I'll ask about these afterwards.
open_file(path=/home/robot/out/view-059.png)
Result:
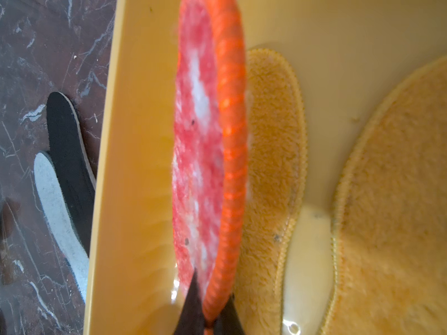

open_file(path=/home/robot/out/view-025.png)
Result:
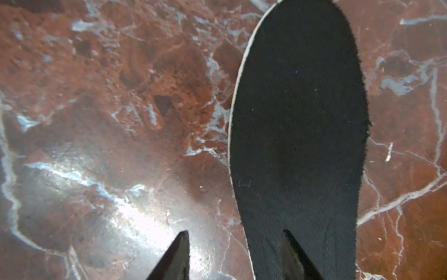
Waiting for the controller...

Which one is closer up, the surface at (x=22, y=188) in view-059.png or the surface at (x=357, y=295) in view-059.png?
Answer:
The surface at (x=357, y=295) in view-059.png.
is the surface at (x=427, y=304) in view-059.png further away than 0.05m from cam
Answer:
Yes.
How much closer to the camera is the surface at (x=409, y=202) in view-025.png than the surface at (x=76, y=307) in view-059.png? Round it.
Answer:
0.12m.
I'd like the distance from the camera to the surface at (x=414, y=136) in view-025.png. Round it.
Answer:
0.12m.
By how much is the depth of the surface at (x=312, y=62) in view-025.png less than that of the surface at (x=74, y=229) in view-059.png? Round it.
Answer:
0.14m.
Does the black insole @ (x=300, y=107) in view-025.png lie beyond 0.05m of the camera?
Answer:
Yes.
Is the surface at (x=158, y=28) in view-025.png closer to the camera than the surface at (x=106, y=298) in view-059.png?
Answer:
Yes.
